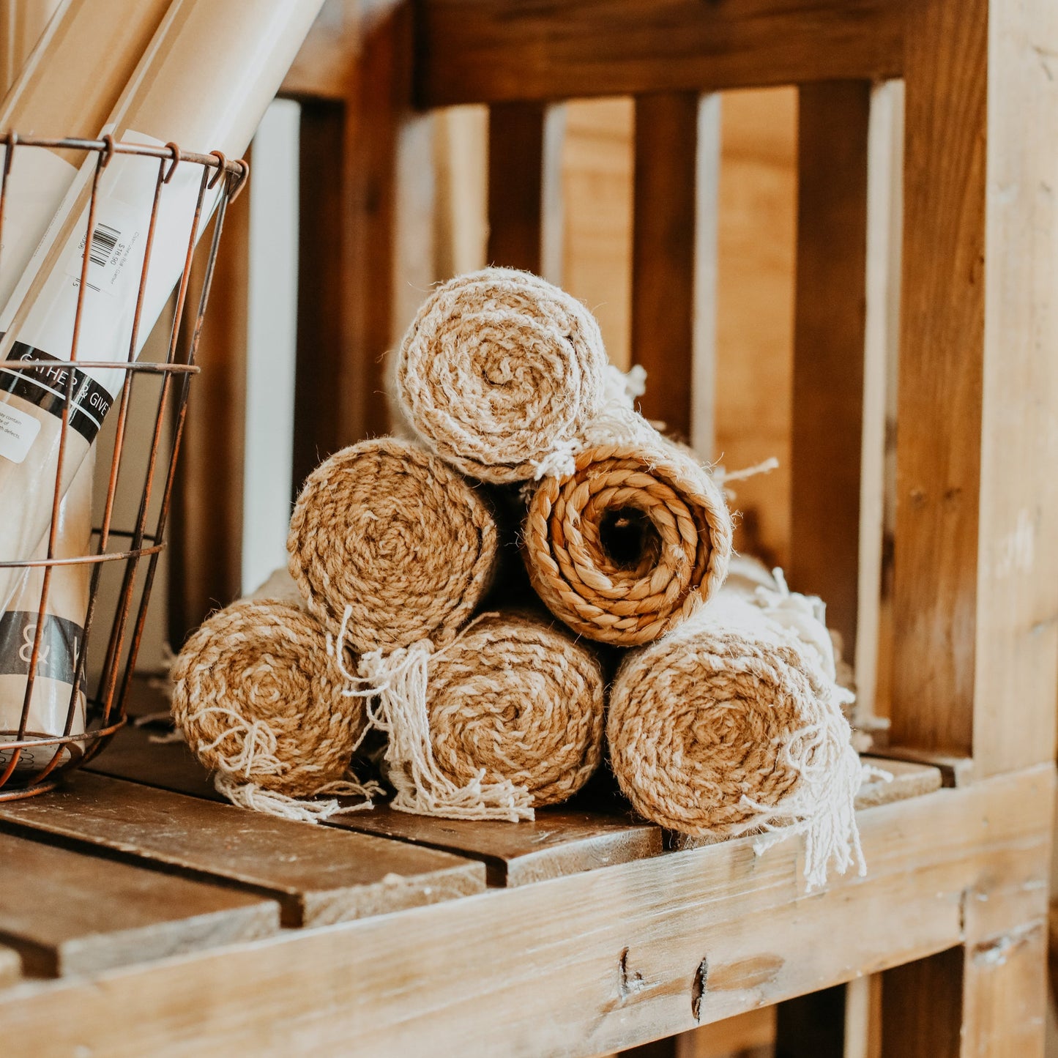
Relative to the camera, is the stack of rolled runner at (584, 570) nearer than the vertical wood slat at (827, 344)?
Yes.

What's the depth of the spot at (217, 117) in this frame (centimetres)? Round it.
88

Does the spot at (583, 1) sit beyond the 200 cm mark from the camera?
No.

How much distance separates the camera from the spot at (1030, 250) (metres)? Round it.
1.05

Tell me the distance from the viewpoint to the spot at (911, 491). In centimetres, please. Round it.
105

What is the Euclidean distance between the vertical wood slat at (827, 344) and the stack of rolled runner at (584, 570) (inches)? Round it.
14

